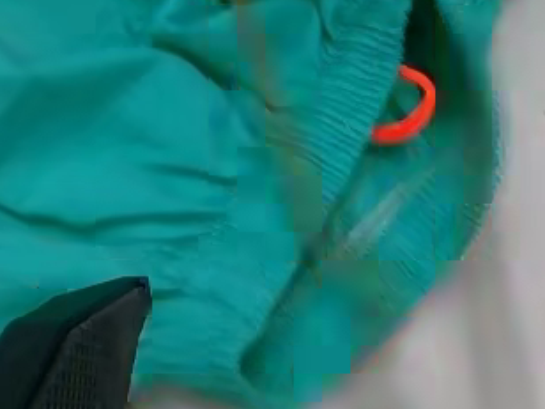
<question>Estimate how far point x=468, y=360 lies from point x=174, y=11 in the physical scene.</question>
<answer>13 centimeters</answer>
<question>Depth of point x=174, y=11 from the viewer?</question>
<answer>19 centimeters</answer>
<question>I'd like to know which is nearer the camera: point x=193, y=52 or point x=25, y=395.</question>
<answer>point x=25, y=395</answer>
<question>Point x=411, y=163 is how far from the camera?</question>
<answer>20 centimeters</answer>
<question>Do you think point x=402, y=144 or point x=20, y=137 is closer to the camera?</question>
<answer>point x=20, y=137</answer>
